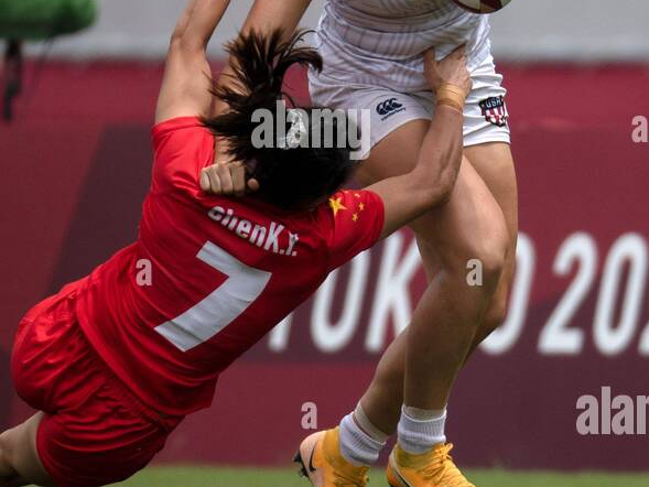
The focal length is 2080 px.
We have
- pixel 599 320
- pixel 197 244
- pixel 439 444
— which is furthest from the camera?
pixel 599 320

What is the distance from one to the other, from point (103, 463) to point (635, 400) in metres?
4.27

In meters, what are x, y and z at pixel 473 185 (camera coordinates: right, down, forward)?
(0.46, -0.18, 6.45)

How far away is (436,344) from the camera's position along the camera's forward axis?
656 centimetres

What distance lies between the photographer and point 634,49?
13630 millimetres

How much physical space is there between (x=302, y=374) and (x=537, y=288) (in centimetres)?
117

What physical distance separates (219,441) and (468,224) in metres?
3.71

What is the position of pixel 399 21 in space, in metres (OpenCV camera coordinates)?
(0.23, -0.69, 6.50)

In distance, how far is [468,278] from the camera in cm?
642

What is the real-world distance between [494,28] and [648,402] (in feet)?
16.7

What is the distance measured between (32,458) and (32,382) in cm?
21

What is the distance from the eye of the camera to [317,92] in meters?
6.73

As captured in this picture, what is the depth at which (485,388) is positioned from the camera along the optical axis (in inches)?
382

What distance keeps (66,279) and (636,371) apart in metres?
2.68

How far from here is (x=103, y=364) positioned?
5872mm

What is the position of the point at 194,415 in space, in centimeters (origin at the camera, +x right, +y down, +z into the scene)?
(-61, 81, 984)

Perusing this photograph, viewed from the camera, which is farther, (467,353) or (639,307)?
(639,307)

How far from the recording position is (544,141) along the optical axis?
993 centimetres

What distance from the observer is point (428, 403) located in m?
6.66

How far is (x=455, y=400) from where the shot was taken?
9702 mm

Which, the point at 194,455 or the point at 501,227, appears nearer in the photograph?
the point at 501,227

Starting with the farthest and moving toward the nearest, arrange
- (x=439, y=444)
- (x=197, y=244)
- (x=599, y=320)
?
(x=599, y=320) → (x=439, y=444) → (x=197, y=244)

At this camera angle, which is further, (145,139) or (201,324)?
(145,139)
